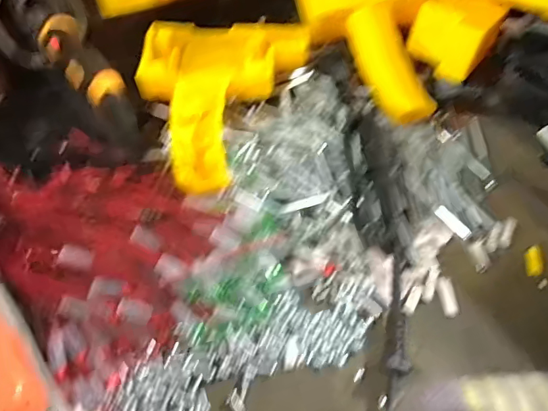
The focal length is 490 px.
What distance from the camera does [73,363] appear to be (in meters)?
0.27

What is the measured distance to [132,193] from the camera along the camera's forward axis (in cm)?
31.9

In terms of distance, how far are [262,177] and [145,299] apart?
0.12 m

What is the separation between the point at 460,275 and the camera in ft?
1.08

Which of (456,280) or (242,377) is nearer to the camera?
(242,377)

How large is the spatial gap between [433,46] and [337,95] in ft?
0.29

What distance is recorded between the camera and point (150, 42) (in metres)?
0.39

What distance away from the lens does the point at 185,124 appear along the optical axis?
13.33 inches

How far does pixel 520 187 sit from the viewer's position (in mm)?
361

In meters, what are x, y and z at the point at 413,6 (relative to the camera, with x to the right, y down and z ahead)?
(0.115, -0.163, 0.391)

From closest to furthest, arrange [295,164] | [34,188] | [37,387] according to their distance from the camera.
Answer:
[37,387]
[34,188]
[295,164]

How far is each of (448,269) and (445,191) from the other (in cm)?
6.4

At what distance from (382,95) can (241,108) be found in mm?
112

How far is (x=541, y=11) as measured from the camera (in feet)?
1.27

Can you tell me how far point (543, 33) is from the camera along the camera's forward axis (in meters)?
0.35

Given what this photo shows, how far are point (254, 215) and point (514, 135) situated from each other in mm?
237

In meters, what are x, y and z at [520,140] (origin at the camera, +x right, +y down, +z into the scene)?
(0.203, -0.054, 0.390)

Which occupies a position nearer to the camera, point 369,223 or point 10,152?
point 369,223

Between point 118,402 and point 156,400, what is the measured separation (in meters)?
0.02

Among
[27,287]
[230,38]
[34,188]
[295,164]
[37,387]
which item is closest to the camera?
[37,387]

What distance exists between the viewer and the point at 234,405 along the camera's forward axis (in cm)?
28.1

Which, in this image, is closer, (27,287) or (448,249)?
(27,287)

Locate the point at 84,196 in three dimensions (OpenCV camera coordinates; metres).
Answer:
(-0.121, -0.006, 0.314)
